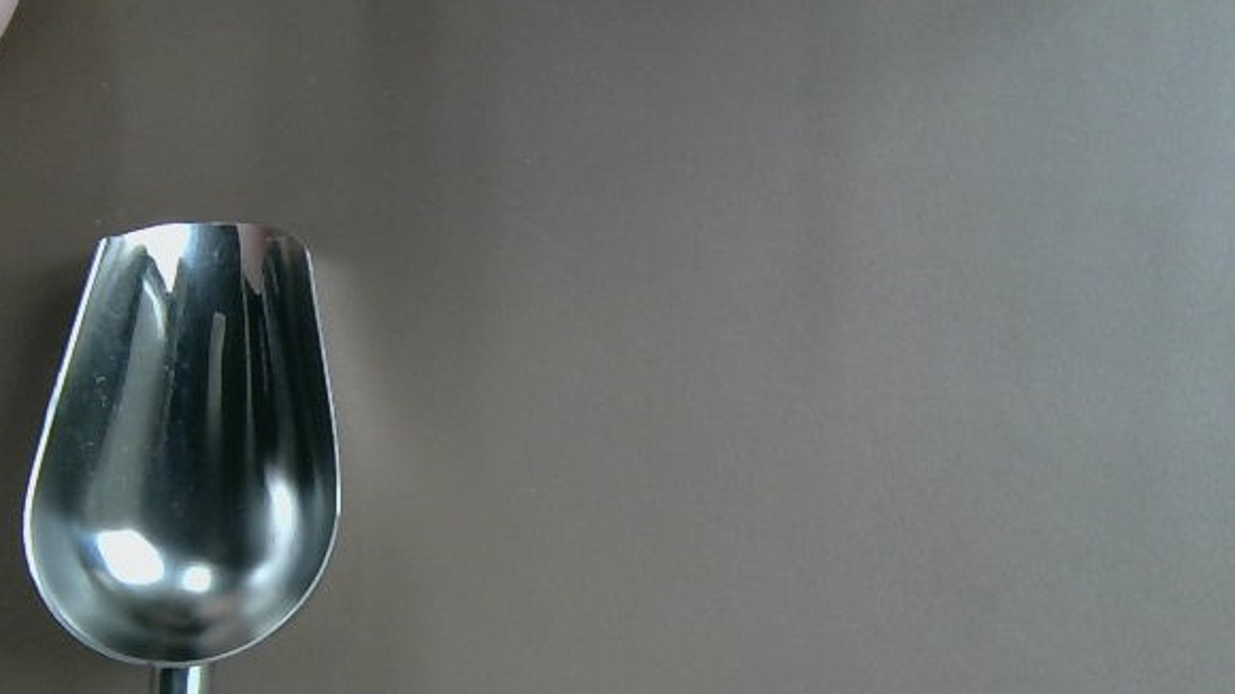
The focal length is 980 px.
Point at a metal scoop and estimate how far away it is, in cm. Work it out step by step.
Pixel: (182, 505)
Endpoints: (27, 554), (287, 619)
Apparent span = sqrt((287 - 27)^2 + (619 - 554)^2) = 268 px
True span: about 8.3 cm
Depth = focal length * true span / apparent span = 980 * 8.3 / 268 = 30.4 cm
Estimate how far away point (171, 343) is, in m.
0.323
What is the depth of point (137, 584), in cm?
31.5
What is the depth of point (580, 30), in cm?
33.9
